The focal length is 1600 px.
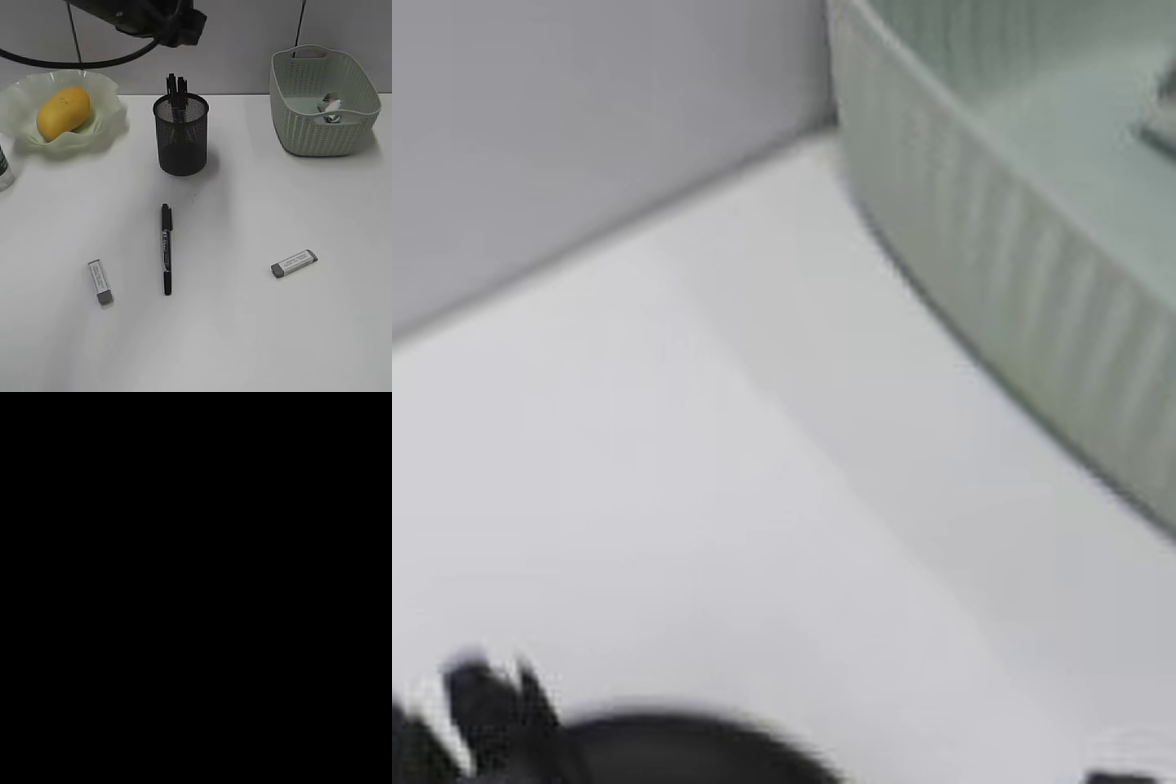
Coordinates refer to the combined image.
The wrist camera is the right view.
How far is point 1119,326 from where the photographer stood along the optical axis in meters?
0.33

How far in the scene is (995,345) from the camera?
39.7 centimetres

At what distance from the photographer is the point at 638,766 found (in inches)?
9.71

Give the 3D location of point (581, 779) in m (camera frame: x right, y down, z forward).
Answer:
(-0.029, 0.056, 0.230)

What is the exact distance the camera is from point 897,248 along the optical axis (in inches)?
16.77

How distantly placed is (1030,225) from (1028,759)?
4.62 inches

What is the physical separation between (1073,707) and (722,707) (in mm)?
80

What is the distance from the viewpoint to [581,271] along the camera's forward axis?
0.43 m

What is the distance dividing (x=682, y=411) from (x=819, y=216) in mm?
76

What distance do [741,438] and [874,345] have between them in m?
0.04

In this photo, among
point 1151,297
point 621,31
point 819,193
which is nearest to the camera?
point 1151,297

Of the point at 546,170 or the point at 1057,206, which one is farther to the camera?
the point at 546,170

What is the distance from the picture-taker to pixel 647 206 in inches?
17.43

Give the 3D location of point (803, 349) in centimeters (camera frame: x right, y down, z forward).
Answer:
(0.5, -1.1, 41.7)

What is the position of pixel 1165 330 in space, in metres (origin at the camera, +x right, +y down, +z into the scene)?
(0.076, -0.012, 0.321)

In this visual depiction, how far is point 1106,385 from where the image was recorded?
13.98 inches

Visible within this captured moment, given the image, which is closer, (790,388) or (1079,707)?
(1079,707)

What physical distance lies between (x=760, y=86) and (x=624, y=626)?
0.510 feet

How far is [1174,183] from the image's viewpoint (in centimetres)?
45.4

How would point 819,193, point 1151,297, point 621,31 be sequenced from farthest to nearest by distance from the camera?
point 819,193, point 621,31, point 1151,297

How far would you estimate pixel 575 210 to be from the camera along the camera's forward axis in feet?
1.40

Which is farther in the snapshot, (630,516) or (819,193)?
(819,193)

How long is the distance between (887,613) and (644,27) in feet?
0.51
